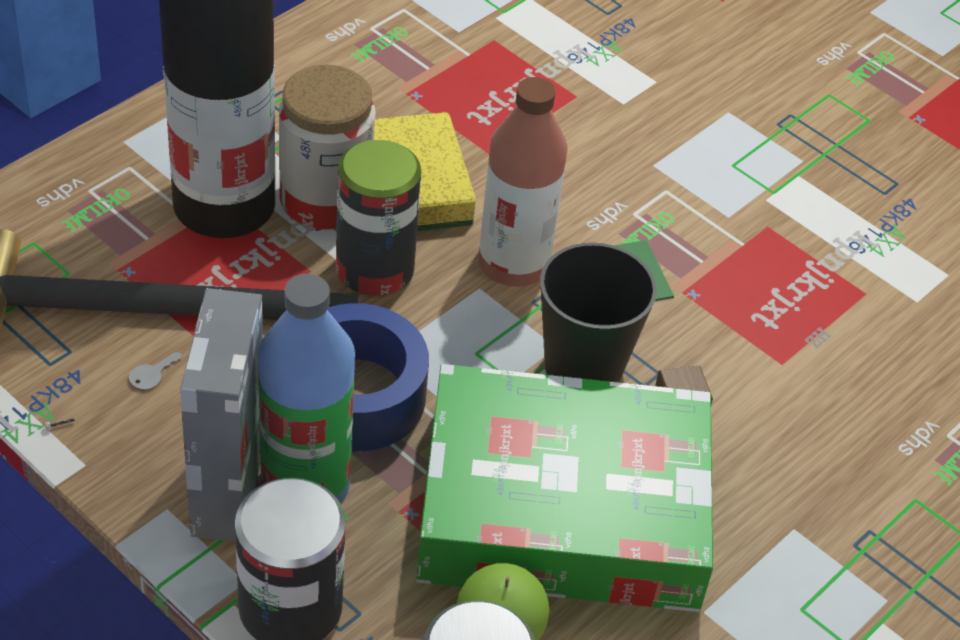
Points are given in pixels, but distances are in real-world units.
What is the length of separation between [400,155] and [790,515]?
41.5cm

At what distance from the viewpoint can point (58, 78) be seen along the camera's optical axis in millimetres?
2796

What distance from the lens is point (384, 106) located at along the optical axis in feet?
5.52

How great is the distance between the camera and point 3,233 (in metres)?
1.50

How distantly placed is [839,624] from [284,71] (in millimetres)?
730

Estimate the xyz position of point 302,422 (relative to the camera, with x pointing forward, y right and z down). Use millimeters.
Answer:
(1286, -124, 72)

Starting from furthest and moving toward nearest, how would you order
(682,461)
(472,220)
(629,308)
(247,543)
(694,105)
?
(694,105), (472,220), (629,308), (682,461), (247,543)

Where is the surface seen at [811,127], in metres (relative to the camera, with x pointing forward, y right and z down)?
(1.708, 0.308, -0.179)

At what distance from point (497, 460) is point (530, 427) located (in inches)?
1.61

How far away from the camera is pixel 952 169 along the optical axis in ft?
5.53

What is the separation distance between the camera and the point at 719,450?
4.738ft

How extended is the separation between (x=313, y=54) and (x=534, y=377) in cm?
47.7

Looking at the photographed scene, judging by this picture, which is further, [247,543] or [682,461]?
[682,461]

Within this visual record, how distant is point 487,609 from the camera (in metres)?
1.20

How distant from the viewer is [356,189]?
1.44 metres

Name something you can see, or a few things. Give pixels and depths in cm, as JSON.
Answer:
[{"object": "can", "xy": [290, 560], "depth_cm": 121.4}, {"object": "box", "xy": [222, 411], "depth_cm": 123.9}]

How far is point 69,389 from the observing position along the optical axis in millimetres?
1436

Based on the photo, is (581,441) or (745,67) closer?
(581,441)
